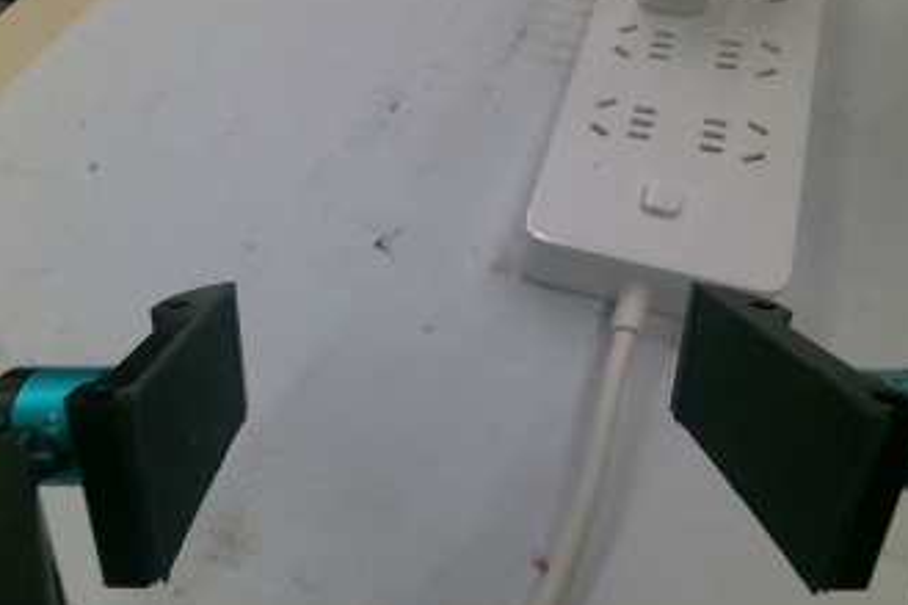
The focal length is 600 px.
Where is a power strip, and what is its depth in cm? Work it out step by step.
Pixel: (663, 208)
Opposite edges: (558, 125), (802, 154)
Size in the image = √((802 - 558)² + (154 - 125)²) = 246 px
Physical size ≈ 8.5 cm
Distance from the camera = focal length · physical size / size in the image = 600 · 8.5 / 246 = 20.7 cm
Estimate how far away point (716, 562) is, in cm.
17.9
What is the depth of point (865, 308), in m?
0.210
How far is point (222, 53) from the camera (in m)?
0.317
